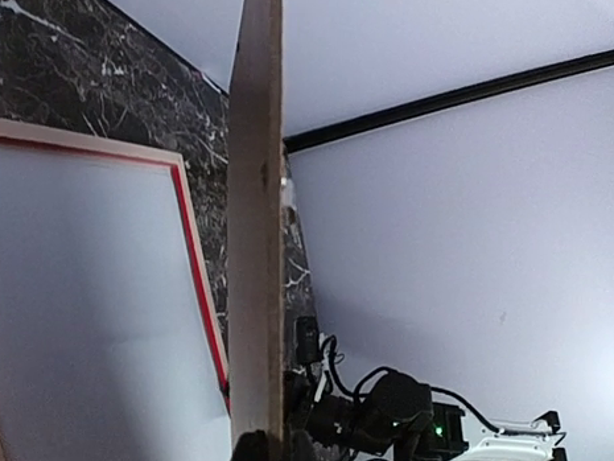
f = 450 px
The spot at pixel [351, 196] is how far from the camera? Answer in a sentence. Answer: In this image, the depth of the spot at pixel [351, 196] is roughly 1056 millimeters.
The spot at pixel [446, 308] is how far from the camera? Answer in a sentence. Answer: In this image, the depth of the spot at pixel [446, 308] is roughly 957 millimeters.
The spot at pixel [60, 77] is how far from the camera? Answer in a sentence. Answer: In this image, the depth of the spot at pixel [60, 77] is roughly 371 millimeters.
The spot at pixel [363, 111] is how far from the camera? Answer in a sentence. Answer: In this image, the depth of the spot at pixel [363, 111] is roughly 1015 millimeters.
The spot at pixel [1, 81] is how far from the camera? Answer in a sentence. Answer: In this image, the depth of the spot at pixel [1, 81] is roughly 301 millimeters.
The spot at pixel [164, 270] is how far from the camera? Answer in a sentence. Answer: In this image, the depth of the spot at pixel [164, 270] is roughly 480 millimeters.
